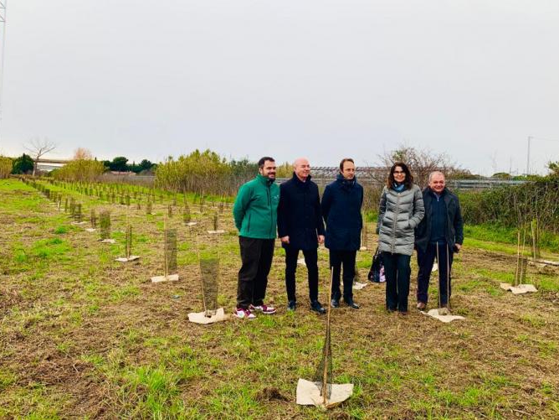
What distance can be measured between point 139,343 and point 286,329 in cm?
129

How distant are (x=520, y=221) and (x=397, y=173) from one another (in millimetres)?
8553

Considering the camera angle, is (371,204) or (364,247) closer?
(364,247)

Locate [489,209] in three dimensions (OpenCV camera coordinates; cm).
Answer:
(604, -2, 1186)

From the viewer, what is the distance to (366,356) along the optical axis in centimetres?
327

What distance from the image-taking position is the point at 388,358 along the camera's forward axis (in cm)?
324

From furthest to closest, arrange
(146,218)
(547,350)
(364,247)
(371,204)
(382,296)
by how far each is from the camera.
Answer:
1. (371,204)
2. (146,218)
3. (364,247)
4. (382,296)
5. (547,350)

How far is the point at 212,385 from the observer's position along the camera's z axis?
2767mm

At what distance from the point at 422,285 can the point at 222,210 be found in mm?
10333

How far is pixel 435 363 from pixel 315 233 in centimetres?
159

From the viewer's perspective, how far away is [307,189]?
412cm

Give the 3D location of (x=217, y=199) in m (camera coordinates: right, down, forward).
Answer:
(-3.08, -0.50, 20.76)

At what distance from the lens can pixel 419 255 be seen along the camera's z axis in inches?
177

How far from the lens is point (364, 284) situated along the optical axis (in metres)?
5.58

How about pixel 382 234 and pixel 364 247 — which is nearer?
pixel 382 234

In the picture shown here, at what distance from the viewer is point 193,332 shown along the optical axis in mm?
3700

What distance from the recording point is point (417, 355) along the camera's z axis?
3.30m

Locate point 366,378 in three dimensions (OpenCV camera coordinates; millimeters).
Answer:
(615, 1183, 2899)

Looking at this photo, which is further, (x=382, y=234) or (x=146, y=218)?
(x=146, y=218)

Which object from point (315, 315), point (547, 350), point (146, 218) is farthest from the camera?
point (146, 218)

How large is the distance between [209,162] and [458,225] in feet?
67.3

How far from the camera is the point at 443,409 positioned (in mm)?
2541

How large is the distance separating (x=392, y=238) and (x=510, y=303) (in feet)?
6.36
